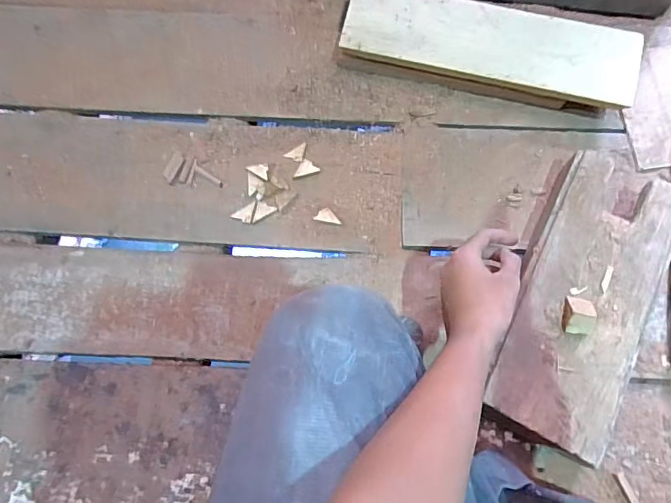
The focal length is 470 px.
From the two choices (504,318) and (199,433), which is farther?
(199,433)

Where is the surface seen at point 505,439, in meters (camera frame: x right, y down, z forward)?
(0.197, 0.218, 0.543)

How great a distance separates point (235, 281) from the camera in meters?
0.610

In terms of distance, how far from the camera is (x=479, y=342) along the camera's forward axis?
38.3 cm

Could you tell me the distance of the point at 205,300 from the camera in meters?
0.605

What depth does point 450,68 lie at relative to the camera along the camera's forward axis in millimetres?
643

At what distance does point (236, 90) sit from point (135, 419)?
463 mm

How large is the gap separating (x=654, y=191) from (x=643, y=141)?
0.133 metres

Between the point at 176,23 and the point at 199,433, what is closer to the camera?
the point at 199,433

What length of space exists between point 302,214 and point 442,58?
0.937 feet

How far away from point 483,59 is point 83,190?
573 mm

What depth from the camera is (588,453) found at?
47.9cm

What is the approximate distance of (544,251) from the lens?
548 millimetres

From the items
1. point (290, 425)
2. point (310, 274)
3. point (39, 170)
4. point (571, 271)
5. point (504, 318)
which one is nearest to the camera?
point (290, 425)

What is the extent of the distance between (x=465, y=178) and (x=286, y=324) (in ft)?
1.297

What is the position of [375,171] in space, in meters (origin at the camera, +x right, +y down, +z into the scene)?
(0.055, -0.111, 0.658)

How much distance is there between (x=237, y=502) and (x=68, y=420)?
335 millimetres

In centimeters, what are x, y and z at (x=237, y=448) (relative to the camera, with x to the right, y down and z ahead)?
(-7.0, 14.1, 34.3)

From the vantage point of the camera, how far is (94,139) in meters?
0.687

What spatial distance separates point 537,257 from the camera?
547mm

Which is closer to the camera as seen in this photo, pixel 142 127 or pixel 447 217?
pixel 447 217

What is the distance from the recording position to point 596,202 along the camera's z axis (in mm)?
565

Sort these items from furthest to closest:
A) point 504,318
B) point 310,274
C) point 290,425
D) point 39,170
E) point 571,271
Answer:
1. point 39,170
2. point 310,274
3. point 571,271
4. point 504,318
5. point 290,425
